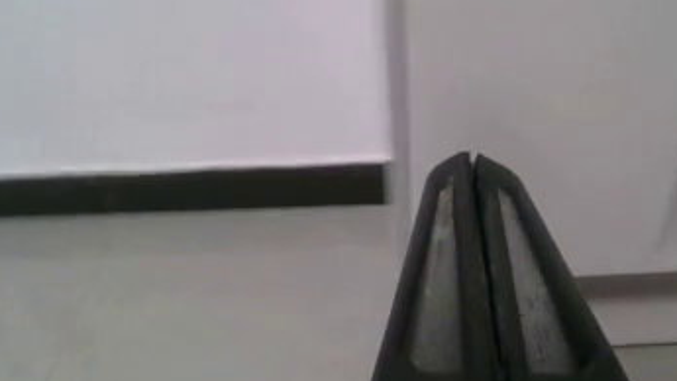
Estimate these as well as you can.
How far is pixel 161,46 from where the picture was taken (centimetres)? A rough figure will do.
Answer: 63cm.
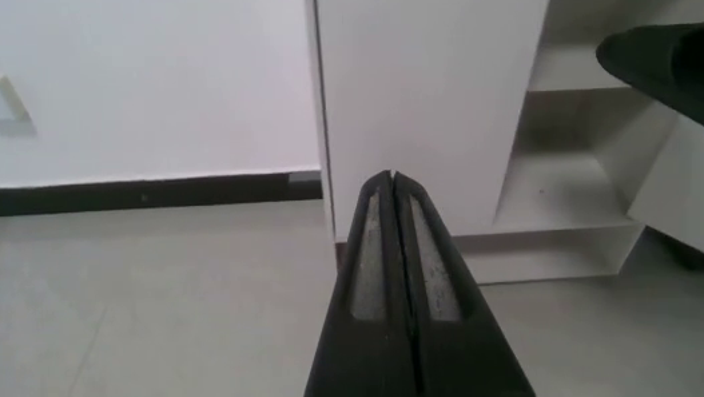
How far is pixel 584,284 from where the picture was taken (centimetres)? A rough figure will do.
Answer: 63cm.
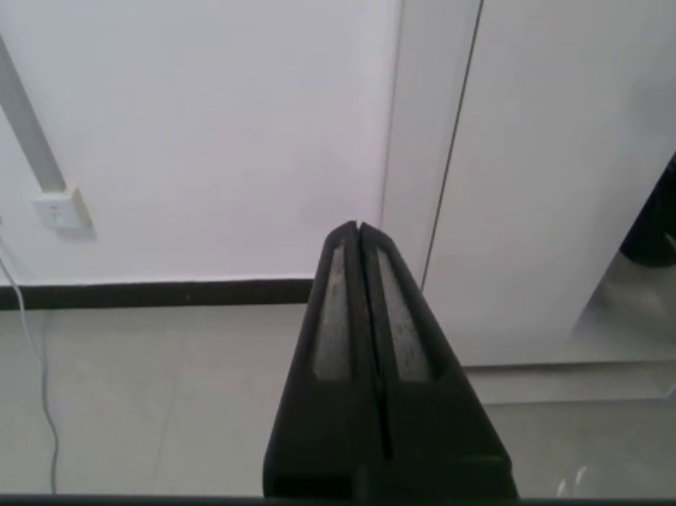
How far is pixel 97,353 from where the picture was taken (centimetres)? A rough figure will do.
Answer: 72cm.
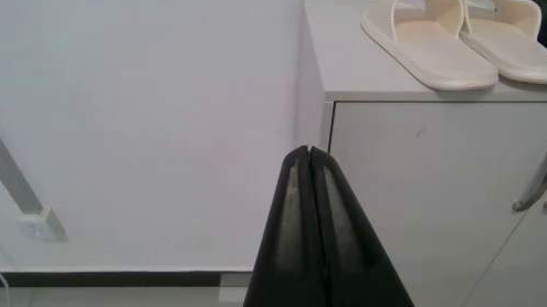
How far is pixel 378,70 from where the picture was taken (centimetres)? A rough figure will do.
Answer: 27cm.
